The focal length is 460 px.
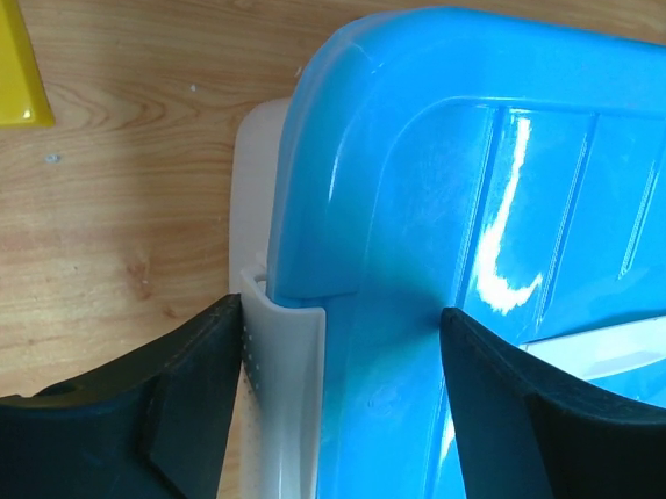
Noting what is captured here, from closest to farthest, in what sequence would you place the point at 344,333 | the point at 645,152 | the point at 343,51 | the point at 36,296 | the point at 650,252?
the point at 343,51
the point at 344,333
the point at 645,152
the point at 650,252
the point at 36,296

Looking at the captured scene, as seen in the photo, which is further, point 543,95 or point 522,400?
point 543,95

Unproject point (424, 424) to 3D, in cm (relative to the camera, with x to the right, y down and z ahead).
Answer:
(3.1, 5.9, 15.2)

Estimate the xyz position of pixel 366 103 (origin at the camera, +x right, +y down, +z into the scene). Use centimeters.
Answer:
(0.8, -3.3, 10.4)

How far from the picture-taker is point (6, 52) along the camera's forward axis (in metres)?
0.210

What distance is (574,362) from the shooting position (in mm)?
175

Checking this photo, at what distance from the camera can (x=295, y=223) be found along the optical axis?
0.111 meters

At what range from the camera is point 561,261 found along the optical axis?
15.3 centimetres

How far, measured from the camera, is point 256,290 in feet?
0.398

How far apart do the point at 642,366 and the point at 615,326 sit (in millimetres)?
40

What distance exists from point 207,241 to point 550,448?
0.254 meters

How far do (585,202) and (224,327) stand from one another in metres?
0.121

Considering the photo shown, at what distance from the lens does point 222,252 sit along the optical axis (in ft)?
0.968

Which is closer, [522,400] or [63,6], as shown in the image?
[522,400]

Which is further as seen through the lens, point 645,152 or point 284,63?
point 284,63

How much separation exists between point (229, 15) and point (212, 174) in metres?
0.090

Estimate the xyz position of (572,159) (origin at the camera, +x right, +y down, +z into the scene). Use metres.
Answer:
(0.074, -0.028, 0.138)

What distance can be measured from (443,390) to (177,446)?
3.72 inches

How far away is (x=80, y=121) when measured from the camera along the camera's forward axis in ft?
0.795

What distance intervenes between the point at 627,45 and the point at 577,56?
2.1 cm

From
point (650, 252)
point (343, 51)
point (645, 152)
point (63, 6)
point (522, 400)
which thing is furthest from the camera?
point (63, 6)

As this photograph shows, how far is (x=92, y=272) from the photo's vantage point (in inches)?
10.50

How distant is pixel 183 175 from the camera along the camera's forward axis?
271mm
